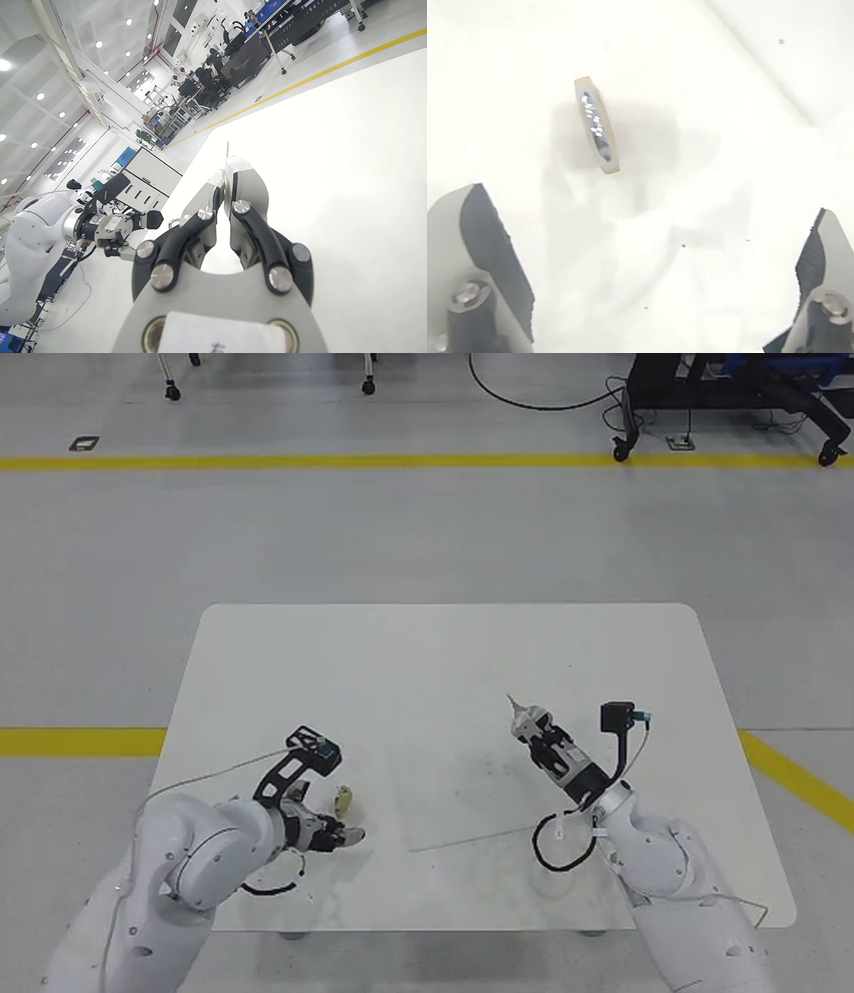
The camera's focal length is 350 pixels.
Question: Can you tell how far the lock near (597,126) is from the camera? [millimetres] A rough figure will do.
Answer: 136

Question: Compute the depth of the spot at (525,224) in camera coordinates. [millimetres] A rough figure will do.
Answer: 198

Question: 140 mm — is the spot at (583,257) closer than that to the camera? True or false?
Answer: false

Question: how far is the spot at (583,257) from the spot at (510,223) in real life
[millimetres] A rough figure will do.
Answer: 45

